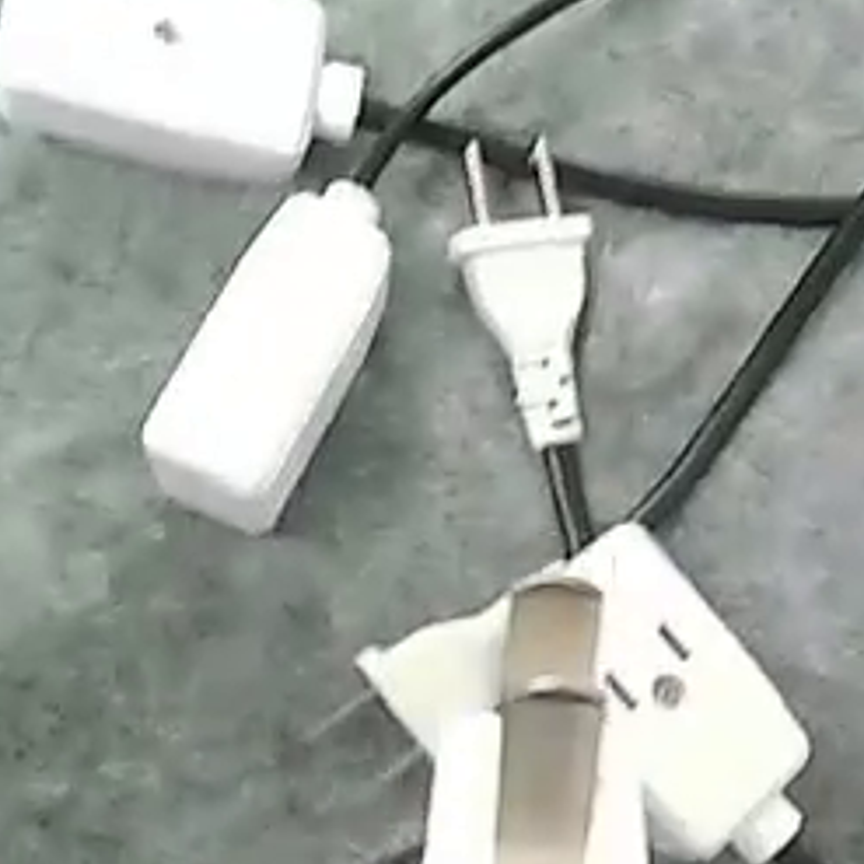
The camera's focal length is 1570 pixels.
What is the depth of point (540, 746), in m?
0.120
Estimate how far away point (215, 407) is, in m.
0.237
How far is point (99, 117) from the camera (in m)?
0.252
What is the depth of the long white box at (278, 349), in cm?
23.4
